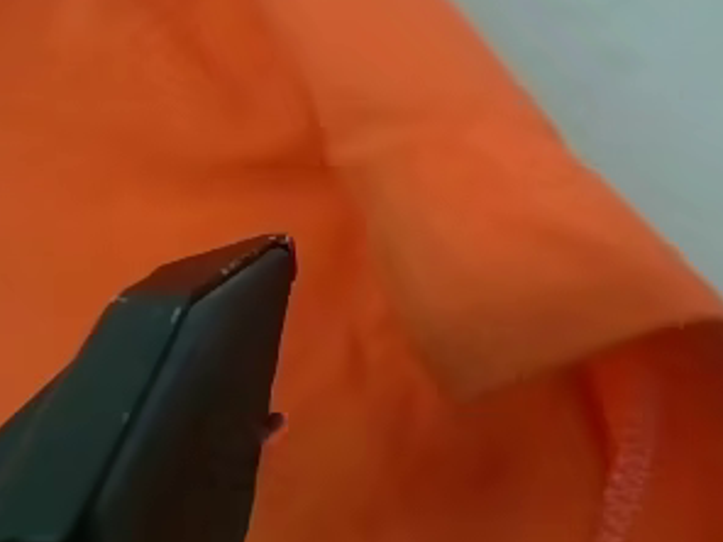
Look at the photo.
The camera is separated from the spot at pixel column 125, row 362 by 8 centimetres.
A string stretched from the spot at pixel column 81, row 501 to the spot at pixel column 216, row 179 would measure 11 centimetres.
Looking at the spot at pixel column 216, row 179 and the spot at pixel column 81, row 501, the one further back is the spot at pixel column 216, row 179.
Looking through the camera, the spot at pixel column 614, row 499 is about 11 centimetres away.
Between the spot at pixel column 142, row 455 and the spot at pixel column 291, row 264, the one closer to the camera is the spot at pixel column 142, row 455.
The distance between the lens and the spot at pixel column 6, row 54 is 19 centimetres.
